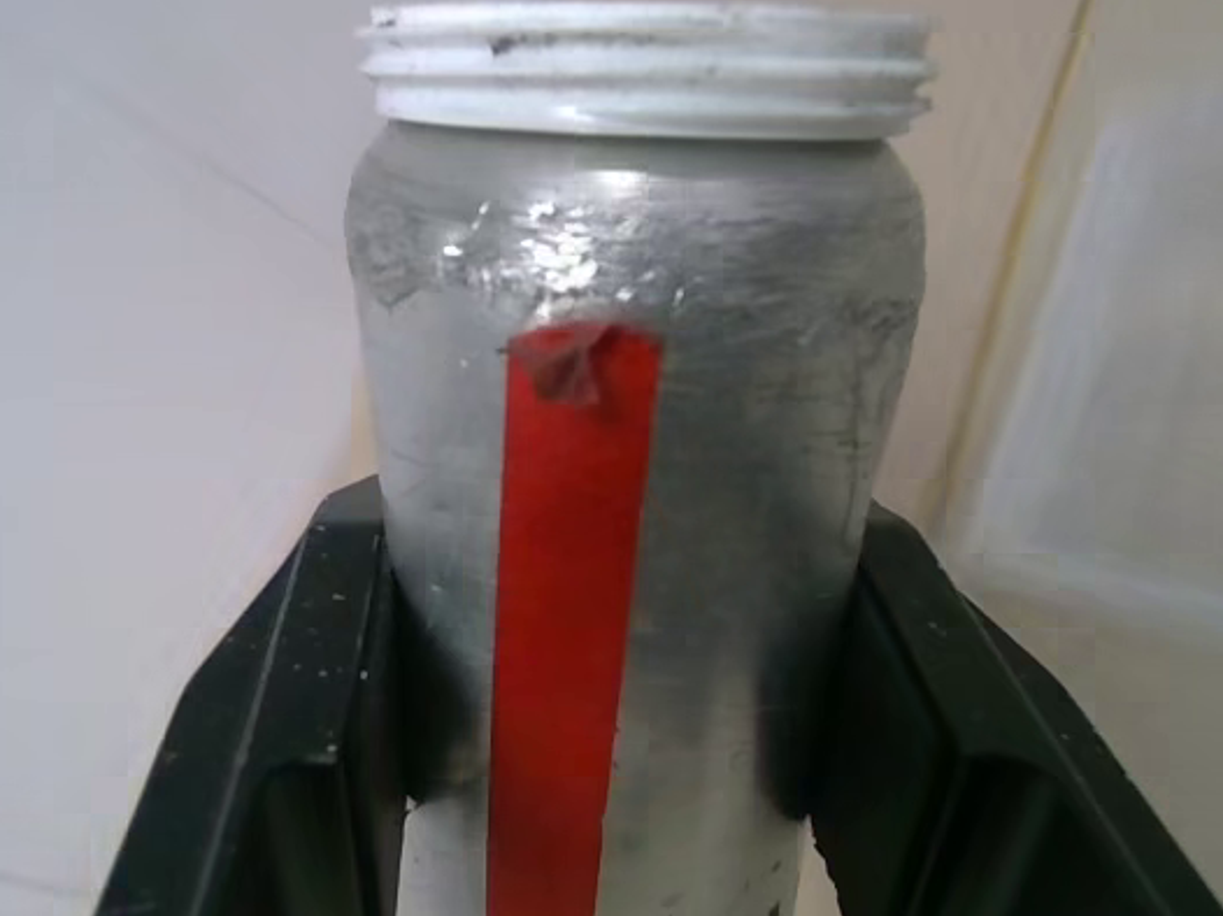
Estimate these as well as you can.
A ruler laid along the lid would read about 38 millimeters.
